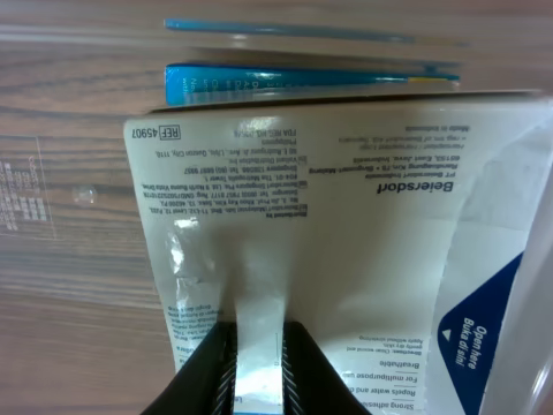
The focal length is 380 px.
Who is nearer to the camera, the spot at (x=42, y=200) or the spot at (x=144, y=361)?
the spot at (x=42, y=200)
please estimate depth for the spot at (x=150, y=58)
138 mm
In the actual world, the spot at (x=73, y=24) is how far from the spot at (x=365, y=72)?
110 mm
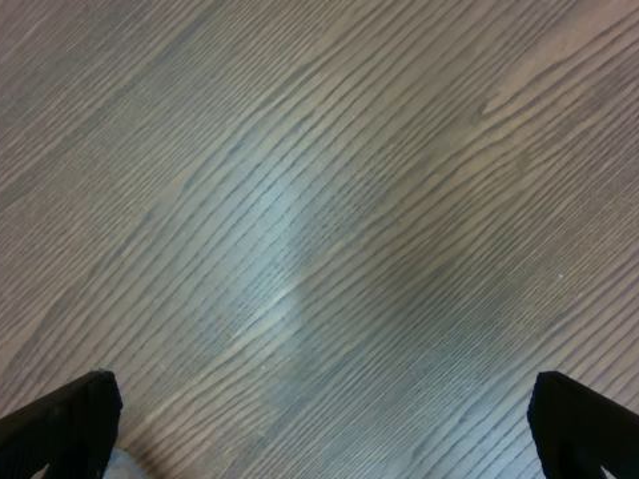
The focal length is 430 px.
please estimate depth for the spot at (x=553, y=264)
340 mm
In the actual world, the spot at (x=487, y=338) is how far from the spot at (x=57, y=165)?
372 mm
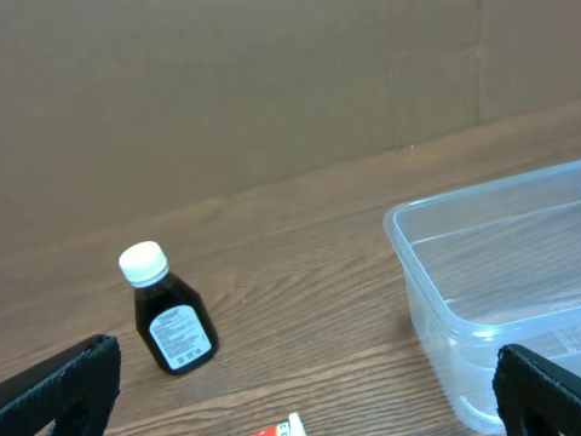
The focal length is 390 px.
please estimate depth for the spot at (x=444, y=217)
290 mm
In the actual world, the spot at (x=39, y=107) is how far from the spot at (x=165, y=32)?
194 mm
